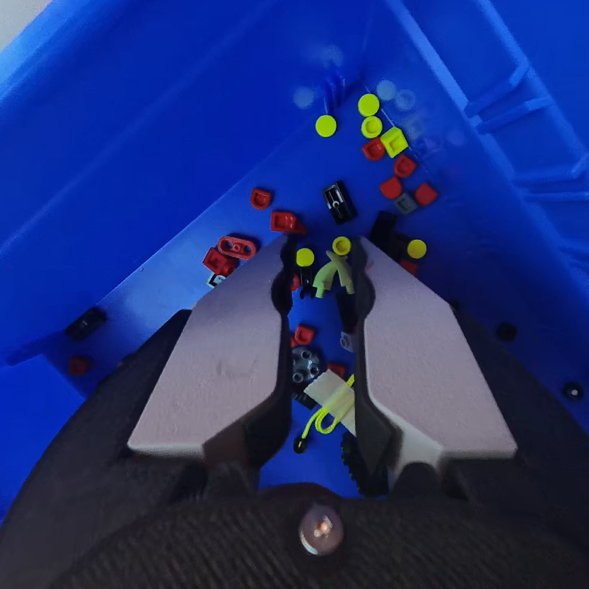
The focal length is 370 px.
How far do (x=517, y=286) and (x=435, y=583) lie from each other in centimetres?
12.9

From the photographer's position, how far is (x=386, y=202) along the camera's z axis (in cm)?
14.7

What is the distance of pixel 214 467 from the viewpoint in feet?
0.22

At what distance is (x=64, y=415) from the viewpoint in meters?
0.17

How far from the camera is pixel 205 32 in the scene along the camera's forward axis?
0.07 metres

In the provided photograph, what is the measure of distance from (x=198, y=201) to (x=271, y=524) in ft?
0.38

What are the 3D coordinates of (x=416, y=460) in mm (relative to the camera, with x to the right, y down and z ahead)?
(22, 29, 66)

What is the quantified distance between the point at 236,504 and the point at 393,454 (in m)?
0.03

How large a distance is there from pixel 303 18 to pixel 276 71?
0.053 ft

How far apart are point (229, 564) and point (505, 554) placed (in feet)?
0.12

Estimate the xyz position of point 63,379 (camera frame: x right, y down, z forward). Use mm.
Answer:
(-102, 37, 178)

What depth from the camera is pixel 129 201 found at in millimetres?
107

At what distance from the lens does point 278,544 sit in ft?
0.17

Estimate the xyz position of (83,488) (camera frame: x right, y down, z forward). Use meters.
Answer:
(-0.032, 0.030, 0.063)

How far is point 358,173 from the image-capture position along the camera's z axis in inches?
5.71

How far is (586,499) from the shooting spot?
0.180ft

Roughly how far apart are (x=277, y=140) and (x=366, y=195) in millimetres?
41

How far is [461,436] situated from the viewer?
0.07 m
